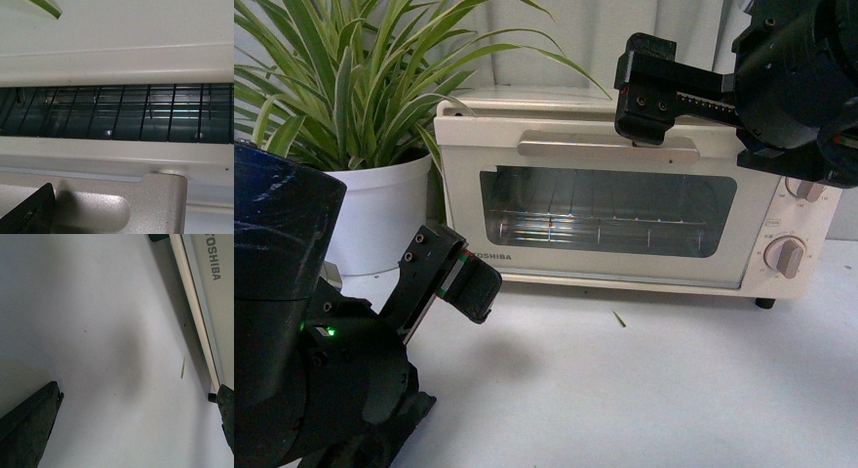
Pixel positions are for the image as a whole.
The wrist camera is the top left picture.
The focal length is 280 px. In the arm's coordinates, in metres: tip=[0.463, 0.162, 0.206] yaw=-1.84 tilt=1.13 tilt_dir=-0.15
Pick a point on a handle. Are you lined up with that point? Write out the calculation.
Handle: at (118, 217)
Going straight down, the gripper lands at: (164, 195)
Gap right in the image: about -0.014 m
Gap up in the image: about -0.009 m
Image right, in the arm's axes = (cos(yaw), sin(yaw)) = (cos(-1.84), sin(-1.84)) = (-0.266, -0.964)
Image up, in the arm's axes = (-sin(yaw), cos(yaw)) = (0.964, -0.266)
Move = gap right * image right + gap up * image up = -0.014 * (-0.266, -0.964) + (-0.009) * (0.964, -0.266) = (-0.005, 0.016) m
New position = tip + move = (0.463, 0.162) + (-0.005, 0.016) = (0.458, 0.178) m
Length of the move = sqrt((-0.005)^2 + 0.016^2) = 0.017 m
Lined up (within 0.02 m)? 0.017 < 0.02, so yes
